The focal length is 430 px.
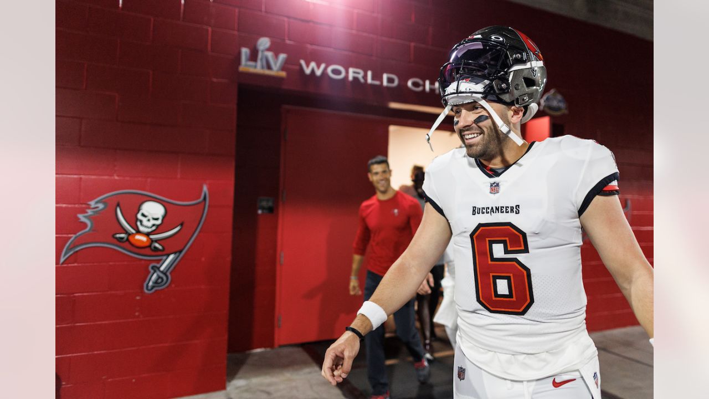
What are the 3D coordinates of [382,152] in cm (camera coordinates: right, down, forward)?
(30, -50, 452)

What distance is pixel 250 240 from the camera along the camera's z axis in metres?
4.00

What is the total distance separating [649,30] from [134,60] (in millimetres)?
5656

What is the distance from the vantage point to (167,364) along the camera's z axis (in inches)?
118

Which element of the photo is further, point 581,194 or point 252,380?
point 252,380

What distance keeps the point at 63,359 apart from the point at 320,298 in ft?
7.04

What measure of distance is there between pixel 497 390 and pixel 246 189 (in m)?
3.18

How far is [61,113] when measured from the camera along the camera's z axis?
2.79 m

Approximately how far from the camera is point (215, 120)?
3.18 meters

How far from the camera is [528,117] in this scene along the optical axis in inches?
55.6

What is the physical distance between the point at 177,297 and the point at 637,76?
5.64m

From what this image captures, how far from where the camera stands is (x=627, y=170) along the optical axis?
5117mm

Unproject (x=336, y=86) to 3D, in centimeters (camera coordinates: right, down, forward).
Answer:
(-16, -99, 372)

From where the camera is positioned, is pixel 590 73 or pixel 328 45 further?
pixel 590 73

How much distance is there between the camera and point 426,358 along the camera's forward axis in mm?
3854

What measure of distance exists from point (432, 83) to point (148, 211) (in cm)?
279

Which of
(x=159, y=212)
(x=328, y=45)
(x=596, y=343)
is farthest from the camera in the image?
(x=596, y=343)

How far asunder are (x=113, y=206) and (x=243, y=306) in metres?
1.54

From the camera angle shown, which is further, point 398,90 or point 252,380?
point 398,90

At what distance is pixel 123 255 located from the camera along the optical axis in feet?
9.59

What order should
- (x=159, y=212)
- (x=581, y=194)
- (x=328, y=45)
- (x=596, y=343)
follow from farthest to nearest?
(x=596, y=343) > (x=328, y=45) > (x=159, y=212) > (x=581, y=194)

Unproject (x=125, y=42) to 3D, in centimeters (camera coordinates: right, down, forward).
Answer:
(-157, -107, 293)

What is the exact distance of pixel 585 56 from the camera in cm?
486
